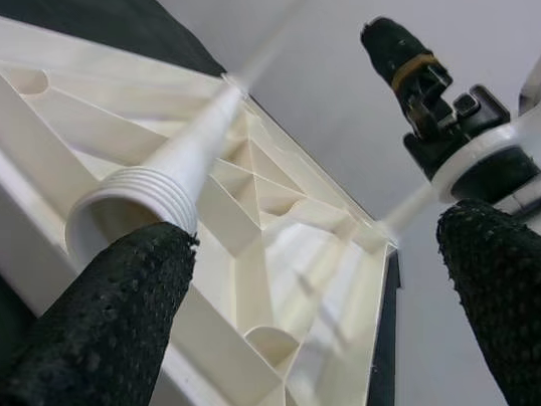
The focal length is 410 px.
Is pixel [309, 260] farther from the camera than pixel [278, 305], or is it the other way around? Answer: pixel [309, 260]
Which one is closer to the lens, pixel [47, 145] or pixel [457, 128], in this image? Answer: pixel [47, 145]
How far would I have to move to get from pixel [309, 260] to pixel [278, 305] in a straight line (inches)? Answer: around 3.1 in
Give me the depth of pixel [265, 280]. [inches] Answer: around 10.0 in
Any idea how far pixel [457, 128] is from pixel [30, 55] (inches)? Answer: around 9.5 in
